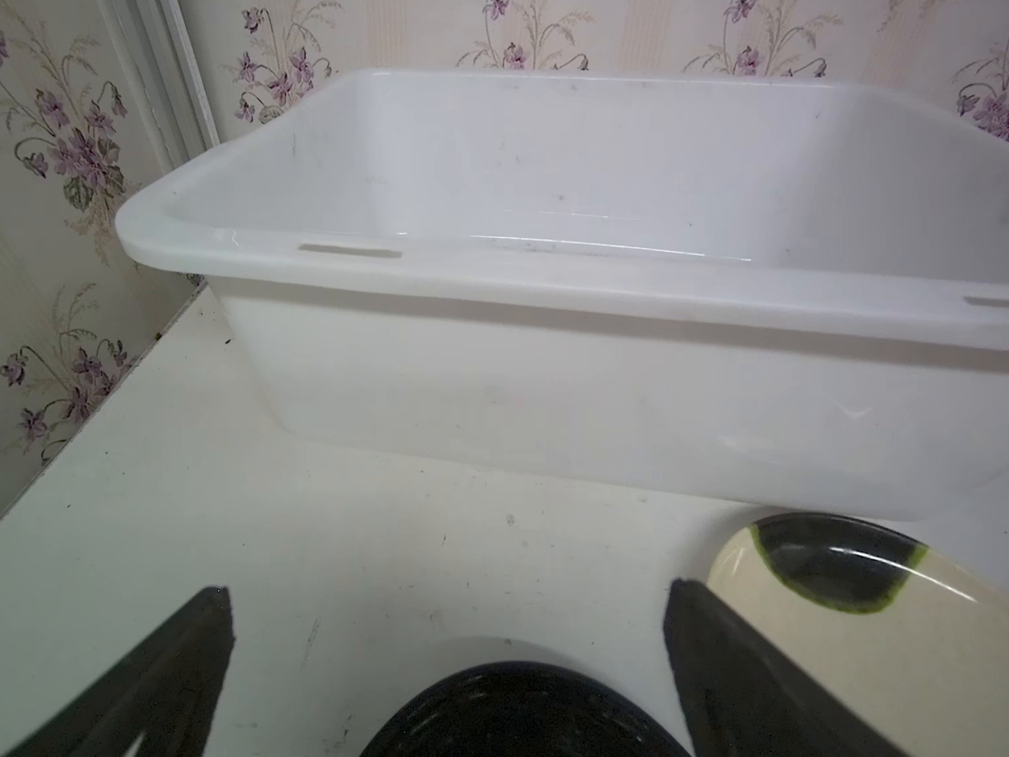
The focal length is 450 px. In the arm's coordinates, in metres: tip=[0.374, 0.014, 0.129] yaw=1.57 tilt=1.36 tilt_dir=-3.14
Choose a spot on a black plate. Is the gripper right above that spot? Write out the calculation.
Black plate: pixel (507, 708)
Spot straight below the gripper: (459, 750)
Offset right in the picture ≈ 0.018 m
Offset up in the picture ≈ 0.011 m
Picture right, in the arm's axes = (cos(yaw), sin(yaw)) = (cos(1.57), sin(1.57)) = (0.001, 1.000)
Picture up, in the arm's axes = (-sin(yaw), cos(yaw)) = (-1.000, 0.001)
Move = offset right × picture right + offset up × picture up = 0.018 × (0.001, 1.000) + 0.011 × (-1.000, 0.001) = (-0.011, 0.018) m
Goal = tip + move = (0.374, 0.014) + (-0.011, 0.018) = (0.363, 0.032) m
Distance to move = √((-0.011)² + 0.018²) = 0.021 m
Lined up (within 0.02 m)? 0.021 ≥ 0.02, so no
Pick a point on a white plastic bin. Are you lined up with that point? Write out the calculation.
White plastic bin: pixel (720, 288)
Spot straight below the gripper: (459, 750)
Offset right in the picture ≈ 0.085 m
Offset up in the picture ≈ 0.076 m
Picture right, in the arm's axes = (cos(yaw), sin(yaw)) = (cos(1.57), sin(1.57)) = (0.001, 1.000)
Picture up, in the arm's axes = (-sin(yaw), cos(yaw)) = (-1.000, 0.001)
Move = offset right × picture right + offset up × picture up = 0.085 × (0.001, 1.000) + 0.076 × (-1.000, 0.001) = (-0.076, 0.085) m
Goal = tip + move = (0.374, 0.014) + (-0.076, 0.085) = (0.298, 0.099) m
Distance to move = √((-0.076)² + 0.085²) = 0.114 m
Lined up (within 0.02 m)? 0.114 ≥ 0.02, so no
